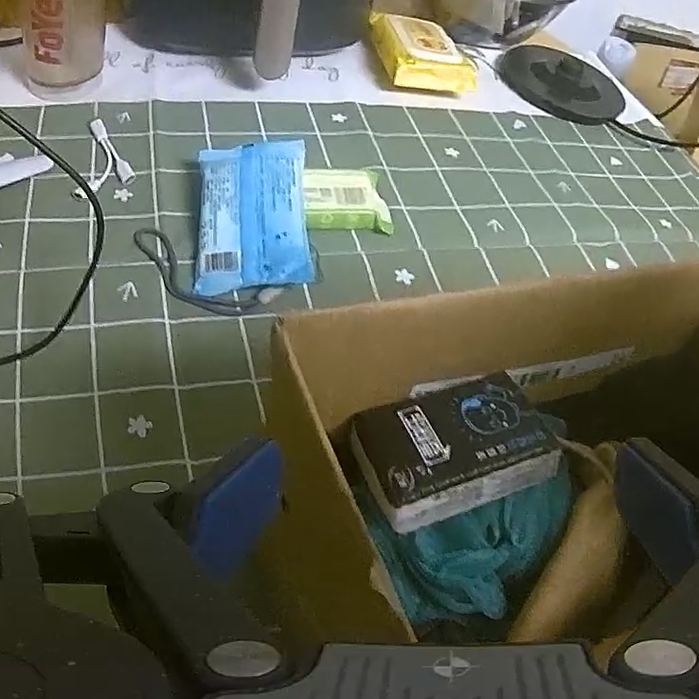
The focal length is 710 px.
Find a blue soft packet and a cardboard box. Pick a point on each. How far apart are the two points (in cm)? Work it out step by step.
Blue soft packet: pixel (253, 232), depth ≈ 45.4 cm
Cardboard box: pixel (684, 356), depth ≈ 38.5 cm
Offset in the image plane ≈ 27.5 cm
Depth offset = 45.4 − 38.5 = 6.9 cm
Total distance = √(offset in the image plane² + depth offset²) = √(27.5² + 6.9²) = 28.4 cm
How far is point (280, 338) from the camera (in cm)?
23.0
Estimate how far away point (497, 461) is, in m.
0.264
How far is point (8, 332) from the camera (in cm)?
36.6
